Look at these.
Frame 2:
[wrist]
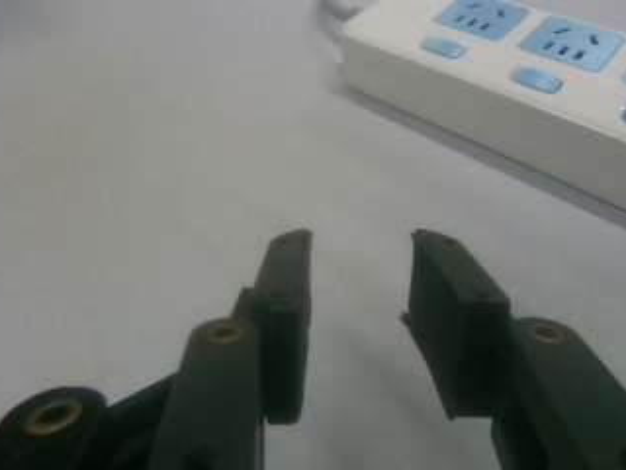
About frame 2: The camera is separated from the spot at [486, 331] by 0.071 metres.
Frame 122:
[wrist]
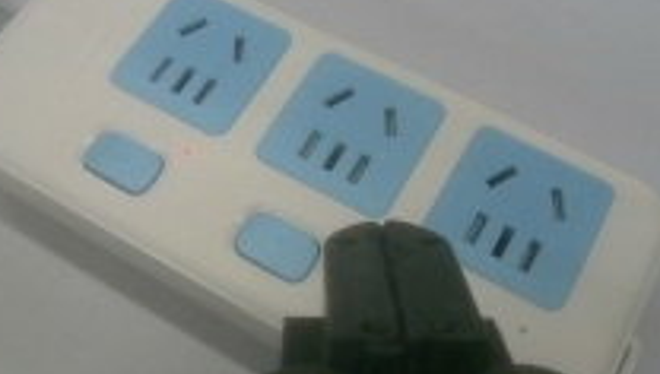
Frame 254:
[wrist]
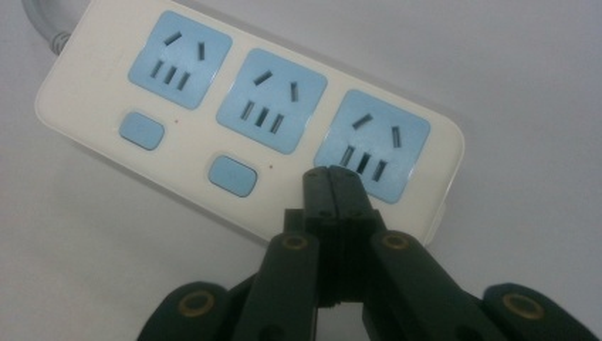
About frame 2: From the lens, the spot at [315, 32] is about 0.250 metres away.
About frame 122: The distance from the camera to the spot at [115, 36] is 0.173 metres.
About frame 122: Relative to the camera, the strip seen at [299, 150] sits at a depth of 0.158 metres.
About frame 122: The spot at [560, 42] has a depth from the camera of 0.206 metres.
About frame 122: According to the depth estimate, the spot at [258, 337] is 0.170 metres from the camera.
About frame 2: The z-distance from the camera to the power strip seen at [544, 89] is 0.158 metres.
